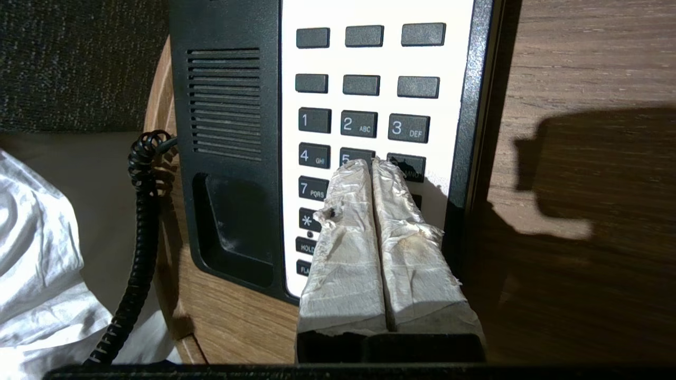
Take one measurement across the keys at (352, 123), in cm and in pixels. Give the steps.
Physical span ≈ 1.5 cm
Edges: (340, 122), (376, 125)
Apparent span = √((376 − 340)² + (125 − 122)²) = 36 px
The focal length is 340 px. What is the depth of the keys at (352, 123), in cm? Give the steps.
Distance = focal length × physical span / apparent span = 340 × 1.5 / 36 = 14.2 cm
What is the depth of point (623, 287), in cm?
14.2
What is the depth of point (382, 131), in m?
0.13
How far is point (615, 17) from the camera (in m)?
0.13
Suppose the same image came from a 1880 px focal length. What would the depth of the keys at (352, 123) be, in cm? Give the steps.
Distance = focal length × physical span / apparent span = 1880 × 1.5 / 36 = 78.3 cm
